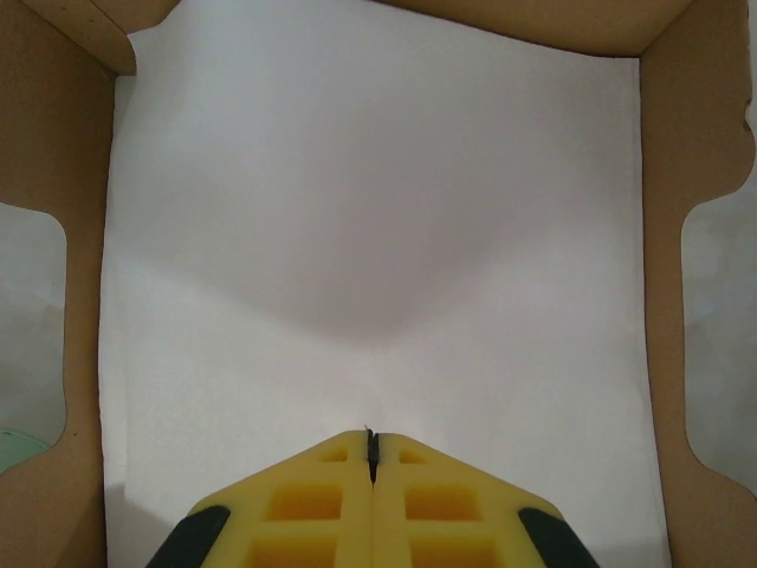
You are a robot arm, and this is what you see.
Which direction, left or right, would a camera pan that heads away from the cardboard box at (62, 62)?
Right.

If I poke the cardboard box at (62, 62) on its left side, will it slide toward the centre of the photo?
Yes.

